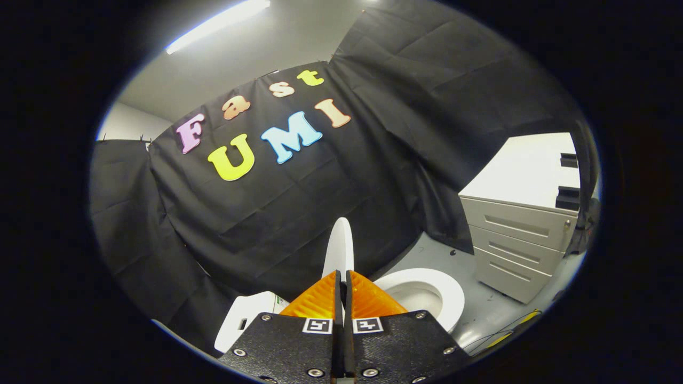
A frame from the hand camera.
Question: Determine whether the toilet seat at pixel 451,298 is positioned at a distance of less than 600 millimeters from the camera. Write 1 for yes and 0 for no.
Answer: 1

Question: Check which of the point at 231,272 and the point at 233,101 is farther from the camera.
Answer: point at 233,101

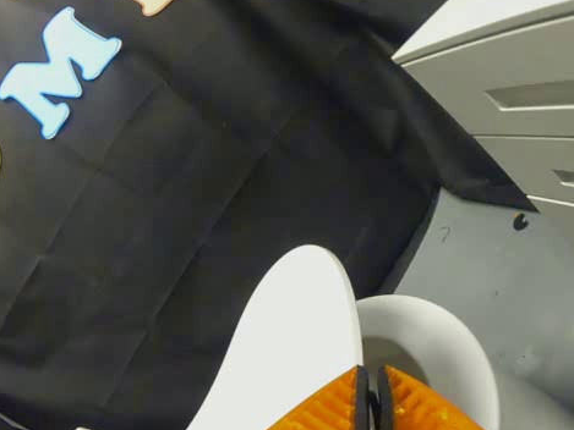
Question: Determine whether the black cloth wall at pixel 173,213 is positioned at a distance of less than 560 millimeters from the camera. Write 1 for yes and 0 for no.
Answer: 0

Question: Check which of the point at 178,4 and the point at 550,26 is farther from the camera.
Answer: point at 178,4

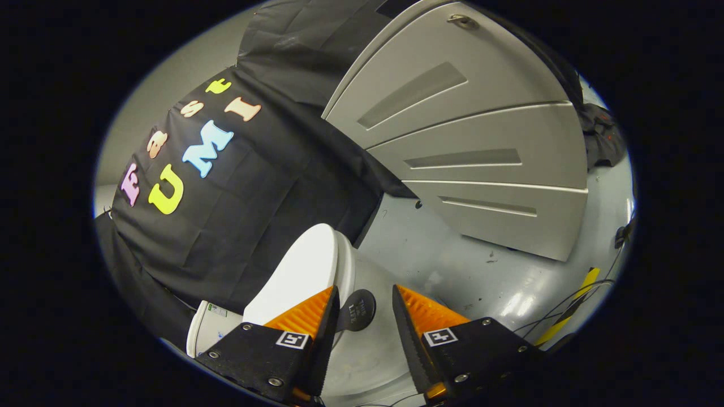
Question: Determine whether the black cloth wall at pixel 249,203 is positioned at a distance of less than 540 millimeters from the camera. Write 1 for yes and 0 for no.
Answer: 0

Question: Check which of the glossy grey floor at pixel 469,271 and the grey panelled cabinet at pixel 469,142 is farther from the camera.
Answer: glossy grey floor

